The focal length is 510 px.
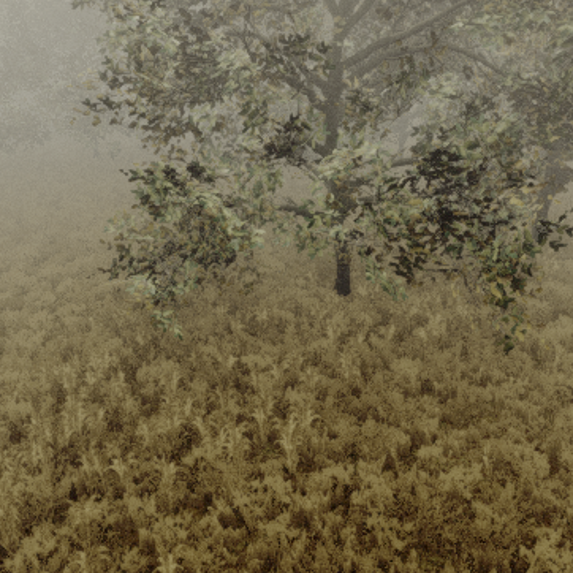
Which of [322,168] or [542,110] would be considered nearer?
[322,168]

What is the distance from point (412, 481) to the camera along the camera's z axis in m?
7.31

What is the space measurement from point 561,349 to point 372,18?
29.2 feet

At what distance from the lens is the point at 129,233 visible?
9891 millimetres

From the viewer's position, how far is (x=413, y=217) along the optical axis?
7.35 meters

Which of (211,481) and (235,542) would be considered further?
(211,481)

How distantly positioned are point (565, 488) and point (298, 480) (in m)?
3.45

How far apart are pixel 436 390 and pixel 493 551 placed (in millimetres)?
3163

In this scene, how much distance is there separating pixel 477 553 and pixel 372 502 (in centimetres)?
127

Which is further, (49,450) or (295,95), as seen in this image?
(295,95)

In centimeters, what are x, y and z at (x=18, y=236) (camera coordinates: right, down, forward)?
(-942, -183, 1737)

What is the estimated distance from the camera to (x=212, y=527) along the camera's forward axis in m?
6.82

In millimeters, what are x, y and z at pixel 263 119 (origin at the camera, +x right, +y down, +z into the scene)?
(-384, -2782, 8001)

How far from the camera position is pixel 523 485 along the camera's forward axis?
7174 mm

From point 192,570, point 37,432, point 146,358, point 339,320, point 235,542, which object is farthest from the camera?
point 339,320

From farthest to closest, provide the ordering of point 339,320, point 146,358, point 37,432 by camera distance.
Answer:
1. point 339,320
2. point 146,358
3. point 37,432

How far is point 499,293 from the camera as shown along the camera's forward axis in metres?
7.13

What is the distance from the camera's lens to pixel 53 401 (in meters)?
8.42

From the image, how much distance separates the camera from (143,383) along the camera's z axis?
9.52 metres

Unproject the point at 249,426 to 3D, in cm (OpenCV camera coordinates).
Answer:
(-60, 209, 837)

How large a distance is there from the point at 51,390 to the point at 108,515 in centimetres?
313

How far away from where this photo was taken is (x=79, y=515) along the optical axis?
659 centimetres

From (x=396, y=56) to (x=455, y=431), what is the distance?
7184mm
